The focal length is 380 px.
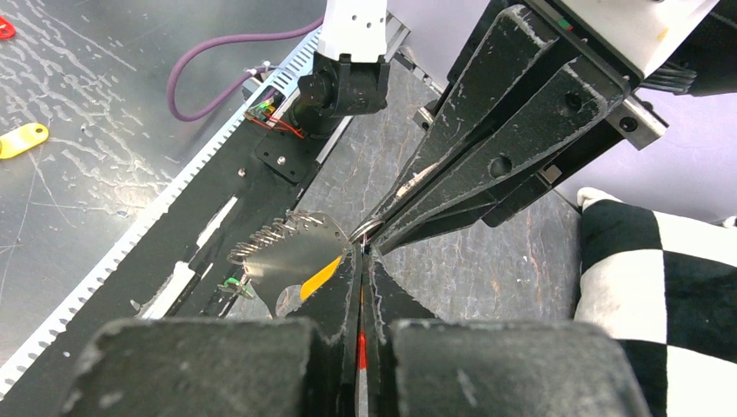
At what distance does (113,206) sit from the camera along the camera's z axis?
1.263 feet

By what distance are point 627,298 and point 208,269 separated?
1.904 ft

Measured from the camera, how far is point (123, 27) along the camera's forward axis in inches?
17.66

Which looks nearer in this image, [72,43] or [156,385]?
[156,385]

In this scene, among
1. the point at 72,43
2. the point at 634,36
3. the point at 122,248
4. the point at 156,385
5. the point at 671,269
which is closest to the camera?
the point at 156,385

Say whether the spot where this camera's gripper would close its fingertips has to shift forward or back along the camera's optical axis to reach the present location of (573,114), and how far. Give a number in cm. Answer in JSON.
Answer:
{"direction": "back", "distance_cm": 2.4}

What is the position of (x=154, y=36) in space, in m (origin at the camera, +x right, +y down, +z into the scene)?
(-0.264, -0.216, 0.463)

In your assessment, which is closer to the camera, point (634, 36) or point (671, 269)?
point (634, 36)

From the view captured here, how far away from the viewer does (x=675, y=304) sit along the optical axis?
0.514 meters

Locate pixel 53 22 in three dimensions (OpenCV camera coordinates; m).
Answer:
(-0.347, -0.208, 0.413)

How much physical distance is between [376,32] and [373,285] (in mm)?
356

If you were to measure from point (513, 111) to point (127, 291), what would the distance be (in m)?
0.386

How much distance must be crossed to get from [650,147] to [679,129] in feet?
0.174

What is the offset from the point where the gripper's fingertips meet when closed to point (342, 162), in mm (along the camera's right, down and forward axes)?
(-33, -84, 390)

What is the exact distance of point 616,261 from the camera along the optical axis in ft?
1.969

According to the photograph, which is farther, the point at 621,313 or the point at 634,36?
the point at 621,313

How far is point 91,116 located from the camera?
40.1 centimetres

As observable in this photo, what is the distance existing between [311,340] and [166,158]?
0.452m

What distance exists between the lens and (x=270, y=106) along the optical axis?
511 mm

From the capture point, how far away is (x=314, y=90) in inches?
16.73

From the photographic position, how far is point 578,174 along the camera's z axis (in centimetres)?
79.9

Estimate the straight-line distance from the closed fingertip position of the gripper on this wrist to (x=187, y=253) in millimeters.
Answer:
320

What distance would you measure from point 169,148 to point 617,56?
1.429ft

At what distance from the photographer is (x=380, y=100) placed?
1.439 feet

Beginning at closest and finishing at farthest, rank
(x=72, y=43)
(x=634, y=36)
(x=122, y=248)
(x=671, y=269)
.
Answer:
(x=634, y=36) < (x=122, y=248) < (x=72, y=43) < (x=671, y=269)

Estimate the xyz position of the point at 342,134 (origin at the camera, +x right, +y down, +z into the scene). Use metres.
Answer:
(-0.035, -0.112, 0.556)

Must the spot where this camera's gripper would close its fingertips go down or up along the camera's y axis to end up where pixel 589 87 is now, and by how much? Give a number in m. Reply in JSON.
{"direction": "up", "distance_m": 0.056}
